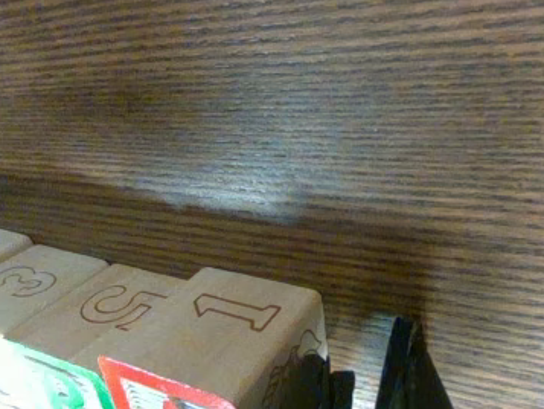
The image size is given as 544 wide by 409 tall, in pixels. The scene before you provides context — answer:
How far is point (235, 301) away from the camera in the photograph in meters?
0.100

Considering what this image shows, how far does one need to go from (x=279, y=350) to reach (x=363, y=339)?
0.066 ft

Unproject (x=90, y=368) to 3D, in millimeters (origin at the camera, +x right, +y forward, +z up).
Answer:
(-33, 96, -30)

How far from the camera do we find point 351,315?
98 mm

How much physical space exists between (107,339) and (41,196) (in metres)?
0.054

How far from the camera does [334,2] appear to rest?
72 mm

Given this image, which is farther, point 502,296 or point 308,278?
point 308,278

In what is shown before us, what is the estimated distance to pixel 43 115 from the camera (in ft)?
0.395

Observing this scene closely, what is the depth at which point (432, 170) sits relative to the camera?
0.075 meters

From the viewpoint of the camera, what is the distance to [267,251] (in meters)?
0.102

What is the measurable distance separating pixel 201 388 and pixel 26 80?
0.081 metres

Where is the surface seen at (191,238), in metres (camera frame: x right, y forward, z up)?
(-0.017, 0.113, -0.008)

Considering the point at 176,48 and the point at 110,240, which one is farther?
the point at 110,240

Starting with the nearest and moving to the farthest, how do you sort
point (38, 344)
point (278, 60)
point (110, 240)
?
point (278, 60) → point (38, 344) → point (110, 240)

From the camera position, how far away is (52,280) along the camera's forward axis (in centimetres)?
12.8

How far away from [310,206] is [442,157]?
2.7 cm

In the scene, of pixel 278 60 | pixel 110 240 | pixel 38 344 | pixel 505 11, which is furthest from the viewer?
pixel 110 240

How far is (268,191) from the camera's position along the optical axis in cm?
9.5

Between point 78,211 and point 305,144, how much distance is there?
0.071 m

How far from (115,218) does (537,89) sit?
0.318ft

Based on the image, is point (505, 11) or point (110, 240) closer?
point (505, 11)

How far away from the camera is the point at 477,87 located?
6.7 centimetres

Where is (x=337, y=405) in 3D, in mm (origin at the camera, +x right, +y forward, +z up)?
(12, 89, -36)
